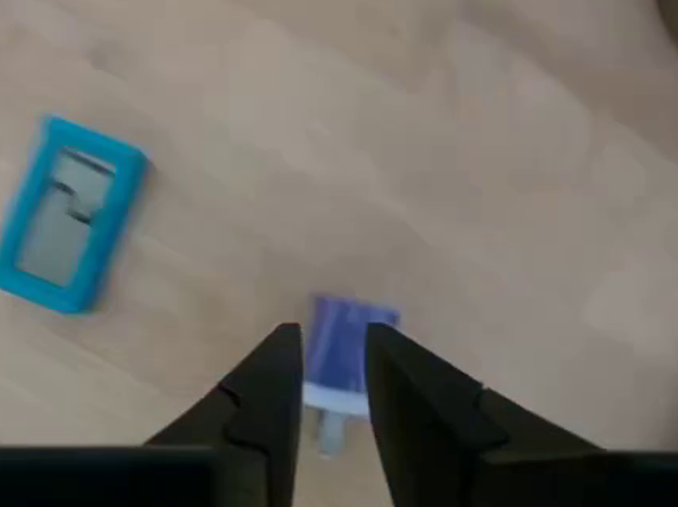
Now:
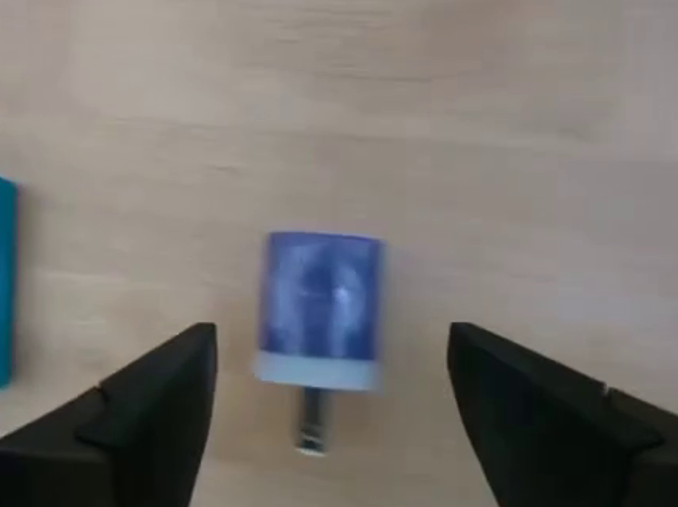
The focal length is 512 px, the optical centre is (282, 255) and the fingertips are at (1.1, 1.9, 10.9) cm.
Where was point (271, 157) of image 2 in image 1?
[339, 218]
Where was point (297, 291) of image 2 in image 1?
[333, 338]
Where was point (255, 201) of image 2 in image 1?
[315, 247]
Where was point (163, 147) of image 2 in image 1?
[266, 179]
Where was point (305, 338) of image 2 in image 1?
[330, 373]
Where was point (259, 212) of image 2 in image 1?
[314, 259]
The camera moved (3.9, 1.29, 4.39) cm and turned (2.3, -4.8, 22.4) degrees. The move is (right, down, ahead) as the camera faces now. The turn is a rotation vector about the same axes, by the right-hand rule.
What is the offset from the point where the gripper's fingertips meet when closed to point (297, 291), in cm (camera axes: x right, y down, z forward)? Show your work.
Match in image 1: (333, 338)
Lens distortion: small
With the camera's turn undone = (333, 338) rotated by (-2.3, 4.8, -22.4) degrees = (409, 325)
Shift in x = 409 − 297 = 112 px
Pixels from centre = 409 − 282 = 127 px
Depth = (focal length × move right − pixels from centre × move ahead) ÷ shift = (512 × 3.9 − 127 × 4.39) ÷ 112 = (1996.8 − 557.53) ÷ 112 = 1439.27 ÷ 112 = 12.9 cm
Right of the camera = (x − centre x) × depth ÷ focal length = (297 − 282) × 12.9 ÷ 512 = 0.4 cm
Down from the camera = (y − centre y) × depth ÷ focal length = (291 − 255) × 12.9 ÷ 512 = 0.9 cm
Offset = (right, down, depth) − fingertips = (0.4, 0.9, 12.9) − (1.1, 1.9, 10.9) = (-0.7, -1.0, 2.0) cm
Between the fingers? no
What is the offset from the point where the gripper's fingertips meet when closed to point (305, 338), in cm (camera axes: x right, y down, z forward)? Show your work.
Match in image 1: (330, 373)
Lens distortion: small
With the camera's turn undone = (330, 373) rotated by (-2.3, 4.8, -22.4) degrees = (420, 360)
Shift in x = 420 − 305 = 115 px
Pixels from centre = 420 − 282 = 138 px
Depth = (focal length × move right − pixels from centre × move ahead) ÷ shift = (512 × 3.9 − 138 × 4.39) ÷ 115 = (1996.8 − 605.82) ÷ 115 = 1390.98 ÷ 115 = 12.1 cm
Right of the camera = (x − centre x) × depth ÷ focal length = (305 − 282) × 12.1 ÷ 512 = 0.5 cm
Down from the camera = (y − centre y) × depth ÷ focal length = (338 − 255) × 12.1 ÷ 512 = 2.0 cm
Offset = (right, down, depth) − fingertips = (0.5, 2.0, 12.1) − (1.1, 1.9, 10.9) = (-0.6, 0.1, 1.2) cm
Between the fingers? maybe
